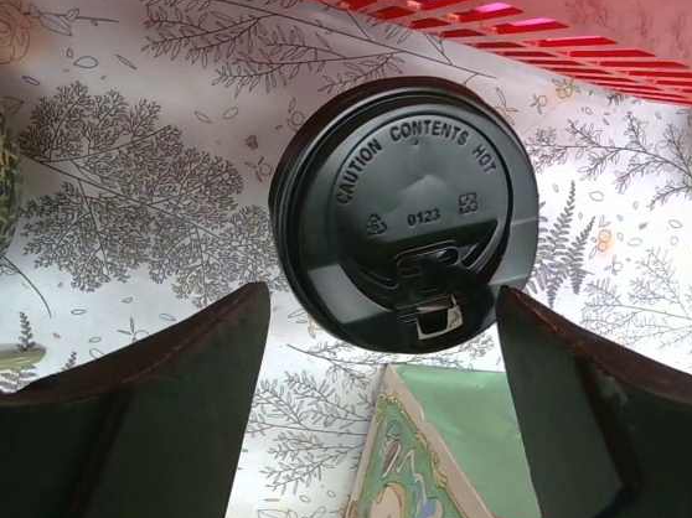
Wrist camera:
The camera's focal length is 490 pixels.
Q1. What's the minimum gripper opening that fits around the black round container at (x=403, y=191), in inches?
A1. 3.2 inches

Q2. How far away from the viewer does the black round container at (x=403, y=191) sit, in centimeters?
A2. 14.2 centimeters

